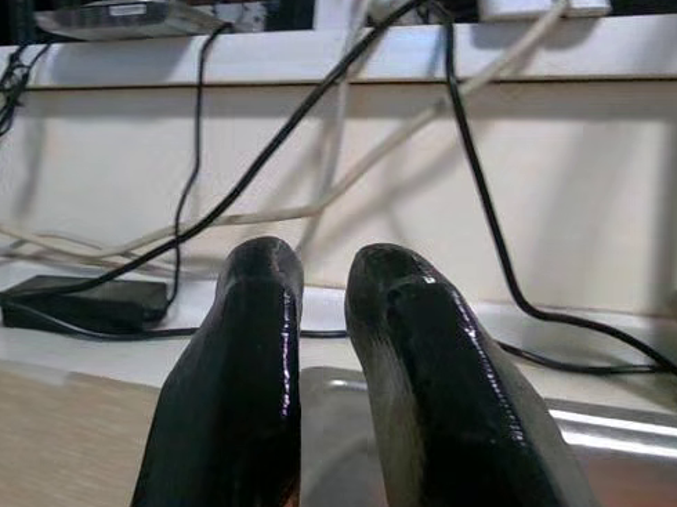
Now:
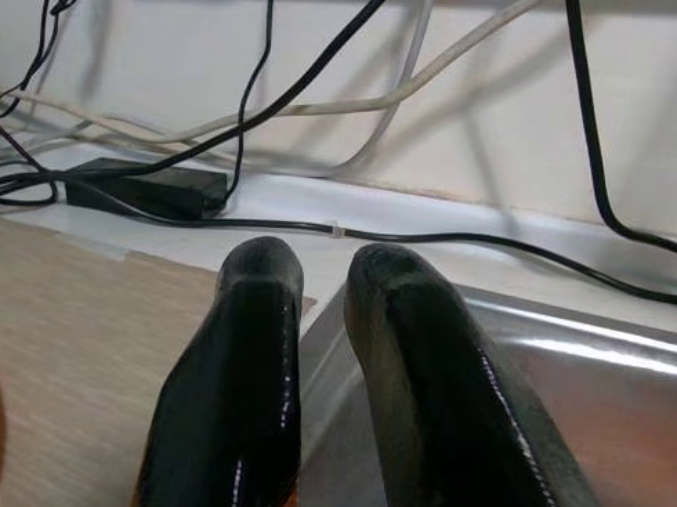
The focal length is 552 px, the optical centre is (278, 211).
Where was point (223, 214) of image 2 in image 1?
[163, 325]
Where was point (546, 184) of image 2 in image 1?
[467, 271]
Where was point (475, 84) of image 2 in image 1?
[393, 185]
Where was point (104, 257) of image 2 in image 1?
[43, 383]
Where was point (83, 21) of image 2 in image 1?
[17, 143]
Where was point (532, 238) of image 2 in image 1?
hidden
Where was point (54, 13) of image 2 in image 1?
out of view
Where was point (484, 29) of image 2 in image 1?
[394, 137]
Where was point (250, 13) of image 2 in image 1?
[180, 130]
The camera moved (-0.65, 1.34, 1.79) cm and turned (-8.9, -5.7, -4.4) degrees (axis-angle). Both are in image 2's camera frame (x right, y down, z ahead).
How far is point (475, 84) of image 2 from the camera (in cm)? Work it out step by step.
In image 1: (393, 185)
Lens distortion: small
Corrected for the turn = (393, 185) rotated by (8.9, 5.7, 4.4) degrees = (460, 107)
Shift in y = 107 - 84 = 23 px
Pixels from centre = 107 - 211 = -104 px
Depth = (focal length * move down - pixels from centre * move ahead) / shift = (552 * 1.34 - (-104) * 1.79) / 23 = (739.68 - (-186.16)) / 23 = 925.84 / 23 = 40.3 cm
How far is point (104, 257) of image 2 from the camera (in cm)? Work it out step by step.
In image 1: (43, 383)
Lens distortion: small
Corrected for the turn = (43, 383) rotated by (8.9, 5.7, 4.4) degrees = (103, 273)
Shift in y = 273 - 257 = 16 px
Pixels from centre = 273 - 211 = 62 px
Depth = (focal length * move down - pixels from centre * move ahead) / shift = (552 * 1.34 - 62 * 1.79) / 16 = (739.68 - 110.98) / 16 = 628.7 / 16 = 39.3 cm
